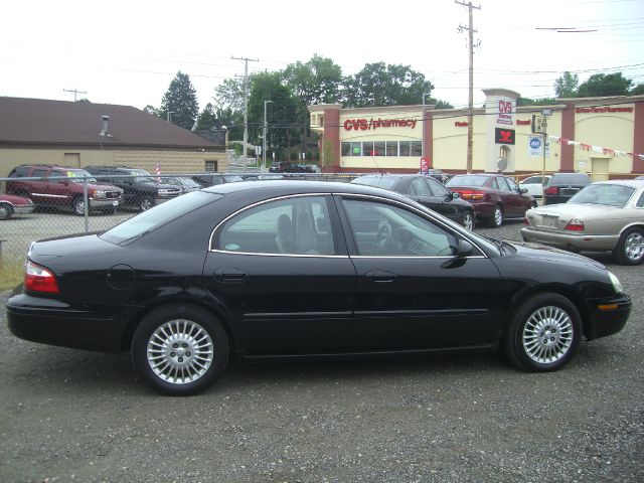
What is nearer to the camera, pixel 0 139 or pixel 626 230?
pixel 626 230

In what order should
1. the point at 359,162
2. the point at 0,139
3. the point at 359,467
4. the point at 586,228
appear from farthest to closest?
1. the point at 359,162
2. the point at 0,139
3. the point at 586,228
4. the point at 359,467

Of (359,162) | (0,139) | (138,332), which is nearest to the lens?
(138,332)

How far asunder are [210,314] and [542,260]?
278 cm

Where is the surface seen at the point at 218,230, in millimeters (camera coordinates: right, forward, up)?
(-776, 4777, 79)

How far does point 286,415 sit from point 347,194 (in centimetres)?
179

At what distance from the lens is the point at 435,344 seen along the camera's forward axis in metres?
5.07

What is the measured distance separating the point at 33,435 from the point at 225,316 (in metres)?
1.46

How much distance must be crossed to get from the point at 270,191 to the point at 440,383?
204cm

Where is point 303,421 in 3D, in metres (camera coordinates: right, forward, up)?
(-0.13, 4.31, -1.22)

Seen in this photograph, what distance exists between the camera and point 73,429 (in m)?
4.14

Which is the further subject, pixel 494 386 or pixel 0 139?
pixel 0 139

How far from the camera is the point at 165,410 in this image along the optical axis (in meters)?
4.45

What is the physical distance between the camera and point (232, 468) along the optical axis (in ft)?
12.0

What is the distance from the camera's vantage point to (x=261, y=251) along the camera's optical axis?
4.79 meters

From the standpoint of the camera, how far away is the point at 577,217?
10.9m

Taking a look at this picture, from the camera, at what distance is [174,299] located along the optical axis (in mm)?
4590

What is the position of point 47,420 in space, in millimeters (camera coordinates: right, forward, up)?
(-1845, 4273, -1202)

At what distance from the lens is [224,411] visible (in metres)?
4.46

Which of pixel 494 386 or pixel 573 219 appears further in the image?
pixel 573 219

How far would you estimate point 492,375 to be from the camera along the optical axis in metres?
5.23

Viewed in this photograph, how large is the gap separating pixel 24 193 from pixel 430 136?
46.2m

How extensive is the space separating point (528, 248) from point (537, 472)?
8.31 ft
